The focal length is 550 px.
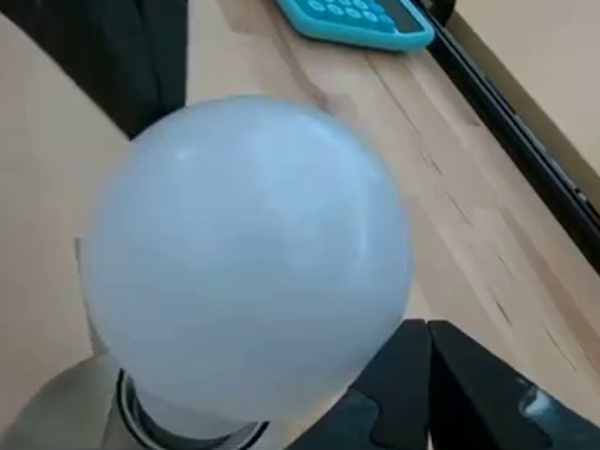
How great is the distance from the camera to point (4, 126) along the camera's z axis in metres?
0.291

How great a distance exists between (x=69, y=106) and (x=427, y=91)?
1.010 ft

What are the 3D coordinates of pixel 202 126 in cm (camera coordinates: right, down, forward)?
(-1.5, -1.6, 9.1)

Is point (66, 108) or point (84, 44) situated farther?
point (66, 108)

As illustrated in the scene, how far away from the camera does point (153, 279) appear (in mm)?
84

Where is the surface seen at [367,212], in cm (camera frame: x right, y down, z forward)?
(1.1, -0.2, 8.9)

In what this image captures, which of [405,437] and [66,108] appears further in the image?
[66,108]

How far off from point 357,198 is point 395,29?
1.522 ft

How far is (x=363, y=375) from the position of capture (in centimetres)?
7.7

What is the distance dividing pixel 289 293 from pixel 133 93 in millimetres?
51

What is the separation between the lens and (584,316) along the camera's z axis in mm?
352

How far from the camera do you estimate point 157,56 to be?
0.110 m

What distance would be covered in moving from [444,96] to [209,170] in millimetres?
459

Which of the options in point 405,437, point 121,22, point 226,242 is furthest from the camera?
point 121,22

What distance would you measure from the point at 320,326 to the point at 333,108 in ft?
1.146

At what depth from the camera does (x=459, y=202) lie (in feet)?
1.290

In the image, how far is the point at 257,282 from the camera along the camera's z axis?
0.267ft

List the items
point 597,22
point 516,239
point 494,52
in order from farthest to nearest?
point 597,22 → point 494,52 → point 516,239

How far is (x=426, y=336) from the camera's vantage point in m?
0.092

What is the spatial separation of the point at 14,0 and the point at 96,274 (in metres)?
0.071

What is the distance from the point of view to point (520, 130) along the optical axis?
0.485 meters

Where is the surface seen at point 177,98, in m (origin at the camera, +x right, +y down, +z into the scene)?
(-0.023, -0.024, 0.110)

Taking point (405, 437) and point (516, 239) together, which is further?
point (516, 239)
